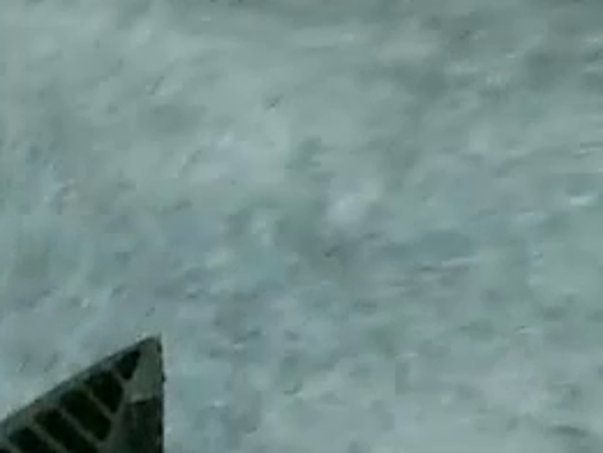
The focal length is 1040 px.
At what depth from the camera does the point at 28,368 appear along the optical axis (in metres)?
0.192

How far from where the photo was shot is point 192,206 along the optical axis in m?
0.195

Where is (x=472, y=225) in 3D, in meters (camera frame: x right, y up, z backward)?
(0.030, 0.000, -0.185)

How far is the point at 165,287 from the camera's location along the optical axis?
0.192 m

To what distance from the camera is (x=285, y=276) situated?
0.618 ft

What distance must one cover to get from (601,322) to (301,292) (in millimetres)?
50

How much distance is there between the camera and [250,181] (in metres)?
0.195

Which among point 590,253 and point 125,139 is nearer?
point 590,253

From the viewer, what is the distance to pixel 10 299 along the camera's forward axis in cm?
19.6

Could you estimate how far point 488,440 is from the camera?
0.175 meters

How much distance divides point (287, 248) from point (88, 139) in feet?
0.153

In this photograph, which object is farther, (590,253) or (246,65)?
(246,65)

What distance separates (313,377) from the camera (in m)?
0.182

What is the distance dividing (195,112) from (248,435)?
0.205ft

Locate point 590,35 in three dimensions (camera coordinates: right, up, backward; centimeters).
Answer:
(5.1, 3.4, -19.1)

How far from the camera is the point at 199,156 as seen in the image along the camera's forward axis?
19.8 centimetres

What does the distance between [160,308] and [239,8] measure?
6.2 centimetres

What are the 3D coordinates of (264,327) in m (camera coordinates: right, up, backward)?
(-0.007, -0.018, -0.186)

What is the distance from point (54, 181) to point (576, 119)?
9.8 centimetres

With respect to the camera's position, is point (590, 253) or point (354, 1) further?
point (354, 1)
